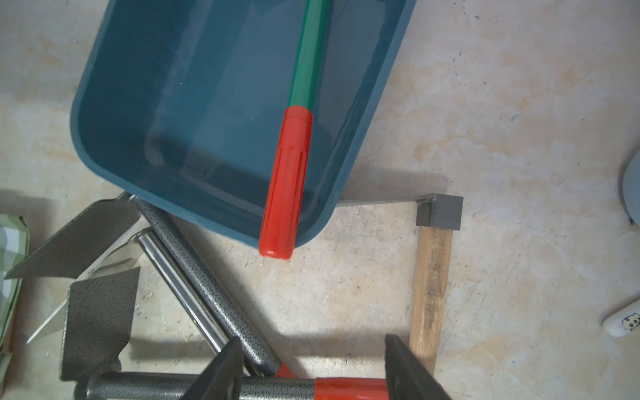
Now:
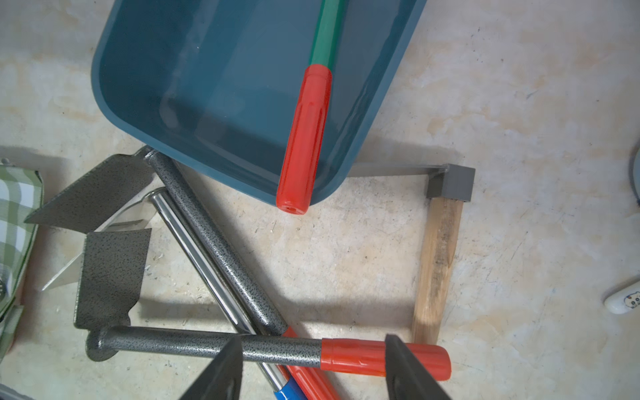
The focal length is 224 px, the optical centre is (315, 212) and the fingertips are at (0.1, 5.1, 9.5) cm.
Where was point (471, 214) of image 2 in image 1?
[463, 239]
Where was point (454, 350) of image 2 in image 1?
[452, 379]
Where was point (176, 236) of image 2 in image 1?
[164, 276]
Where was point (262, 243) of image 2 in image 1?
[253, 277]
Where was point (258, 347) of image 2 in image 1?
[250, 392]
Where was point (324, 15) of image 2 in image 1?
[302, 55]
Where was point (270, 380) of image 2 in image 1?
out of view
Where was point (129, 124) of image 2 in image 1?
[110, 172]
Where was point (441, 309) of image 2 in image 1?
[436, 340]
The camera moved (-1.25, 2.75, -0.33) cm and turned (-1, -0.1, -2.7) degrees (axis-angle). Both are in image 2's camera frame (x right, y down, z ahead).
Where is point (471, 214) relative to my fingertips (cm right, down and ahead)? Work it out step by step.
Match in image 1: (463, 239)
Lens distortion: small, but non-square pixels can throw off triangulation
Depth ≈ 23.6 cm
Right of the camera = (x − centre x) × depth ÷ focal length = (471 − 315) × 23.6 ÷ 224 = 16.4 cm
Down from the camera = (y − centre y) × depth ÷ focal length = (214 − 212) × 23.6 ÷ 224 = 0.2 cm
Offset = (right, down, depth) − fingertips = (16.4, 0.2, 23.6) − (0.1, 5.1, 9.5) = (16.3, -4.9, 14.1) cm
Between the fingers? no
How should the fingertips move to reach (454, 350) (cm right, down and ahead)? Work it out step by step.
Match in image 1: (452, 379)
Lens distortion: small
With the camera's turn undone = (452, 379) rotated by (1, 0.1, 2.7) degrees = (443, 379)
Disparity in y = 379 − 350 = 29 px
Pixels from centre = 379 − 212 = 167 px
Depth = (focal length × move down − pixels from centre × move ahead) ÷ disparity = (224 × 2.75 − 167 × (-0.33)) ÷ 29 = (616 − (-55.11)) ÷ 29 = 671.11 ÷ 29 = 23.1 cm
Right of the camera ≈ 14.3 cm
Down from the camera ≈ 13.2 cm
Offset = (right, down, depth) − fingertips = (14.3, 13.2, 23.1) − (0.1, 5.1, 9.5) = (14.2, 8.1, 13.6) cm
Between the fingers? no
